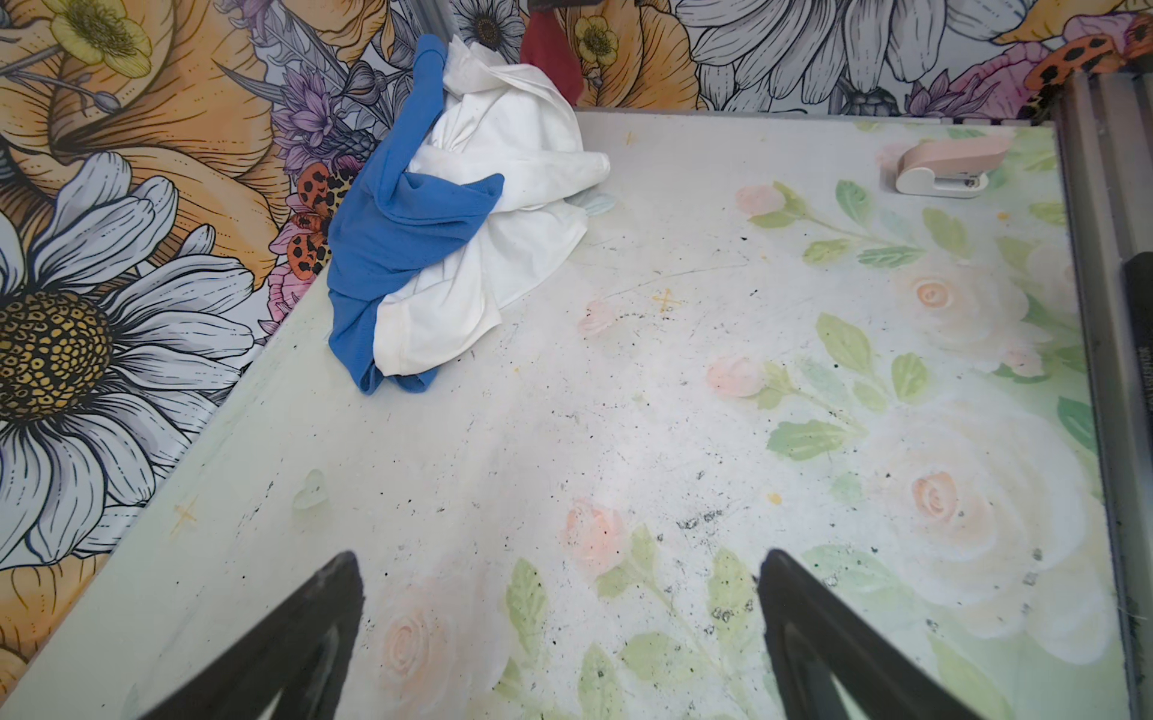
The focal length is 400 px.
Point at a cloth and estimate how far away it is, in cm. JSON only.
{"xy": [406, 218], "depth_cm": 38.3}
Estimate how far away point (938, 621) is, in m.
0.230
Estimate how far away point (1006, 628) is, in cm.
22.2
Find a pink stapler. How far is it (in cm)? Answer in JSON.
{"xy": [946, 168], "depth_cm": 34.3}
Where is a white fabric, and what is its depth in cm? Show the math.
Pixel: (506, 128)
Endpoints: (441, 364), (542, 71)
Size in the image = √((542 − 441)² + (364 − 71)²) = 310 px
Actual size ≈ 28.3 cm
Depth = focal length × actual size / size in the image = 400 × 28.3 / 310 = 36.5 cm
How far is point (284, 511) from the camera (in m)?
0.361
